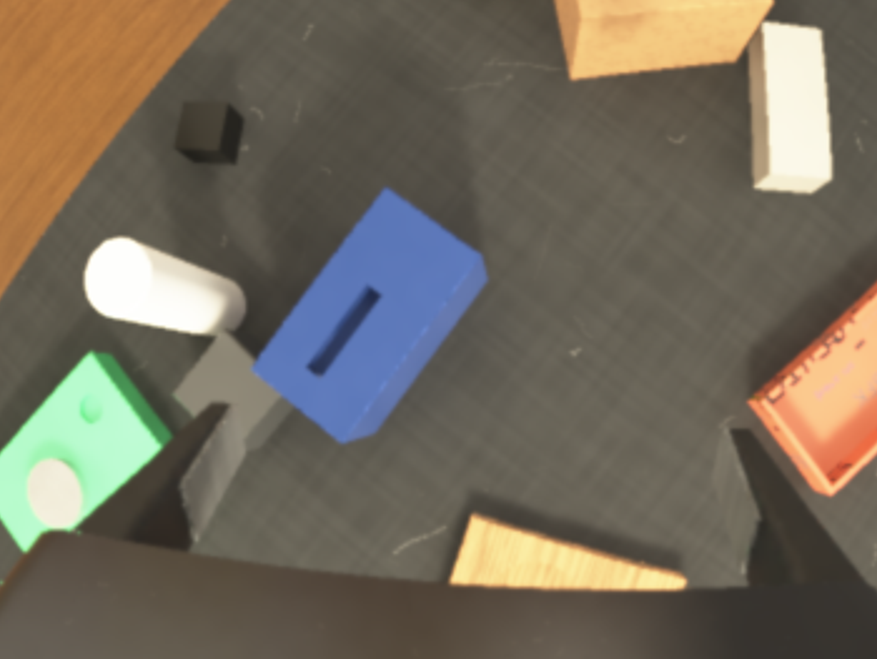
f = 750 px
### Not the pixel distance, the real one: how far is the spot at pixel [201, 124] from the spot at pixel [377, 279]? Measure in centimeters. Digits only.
11.6

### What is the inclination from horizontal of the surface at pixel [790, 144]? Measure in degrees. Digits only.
0

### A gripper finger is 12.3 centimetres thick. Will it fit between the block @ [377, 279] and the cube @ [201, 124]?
No

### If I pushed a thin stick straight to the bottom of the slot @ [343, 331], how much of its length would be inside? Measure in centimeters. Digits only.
0.7

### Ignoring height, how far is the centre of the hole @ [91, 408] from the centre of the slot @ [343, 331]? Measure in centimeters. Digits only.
12.4

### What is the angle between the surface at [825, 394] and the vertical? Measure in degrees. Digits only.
90

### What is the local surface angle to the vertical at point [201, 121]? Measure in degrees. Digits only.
90

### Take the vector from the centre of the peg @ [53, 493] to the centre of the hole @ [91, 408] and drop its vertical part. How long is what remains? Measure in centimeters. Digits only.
4.0

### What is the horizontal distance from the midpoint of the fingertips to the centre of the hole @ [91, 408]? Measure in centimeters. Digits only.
16.7

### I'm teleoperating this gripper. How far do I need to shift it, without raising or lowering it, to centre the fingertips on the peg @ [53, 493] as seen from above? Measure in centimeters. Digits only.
18.6

